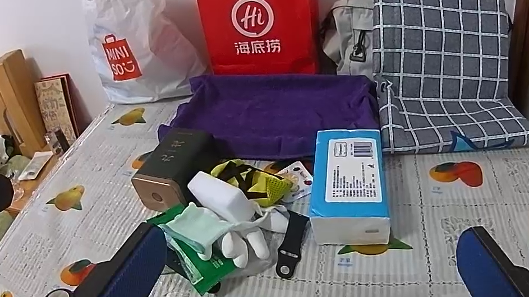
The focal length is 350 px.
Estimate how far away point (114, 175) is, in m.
0.53
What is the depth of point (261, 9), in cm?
63.8
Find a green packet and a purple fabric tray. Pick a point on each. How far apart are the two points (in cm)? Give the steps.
Green packet: pixel (205, 274), depth ≈ 34.6 cm
Purple fabric tray: pixel (264, 117), depth ≈ 62.9 cm
Difference in the image plane ≈ 18.4 cm
Depth difference = 62.9 − 34.6 = 28.3 cm
Straight-line distance = √(difference in the image plane² + depth difference²) = √(18.4² + 28.3²) = 33.8 cm
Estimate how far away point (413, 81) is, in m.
0.60
